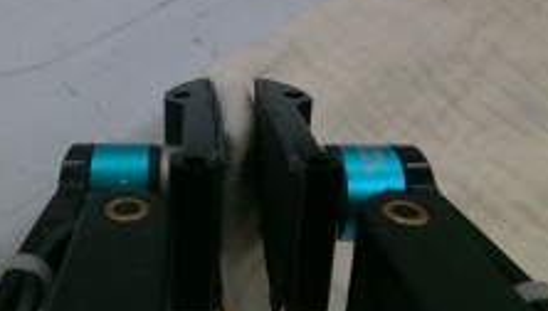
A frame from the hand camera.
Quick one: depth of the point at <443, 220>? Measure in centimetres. approximately 7.4 cm
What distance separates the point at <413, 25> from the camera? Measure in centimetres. approximately 19.9 cm
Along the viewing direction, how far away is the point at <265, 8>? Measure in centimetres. approximately 18.5 cm
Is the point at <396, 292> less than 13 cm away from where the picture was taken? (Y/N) Y
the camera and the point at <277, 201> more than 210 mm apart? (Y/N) N
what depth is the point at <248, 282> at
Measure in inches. approximately 3.9 in
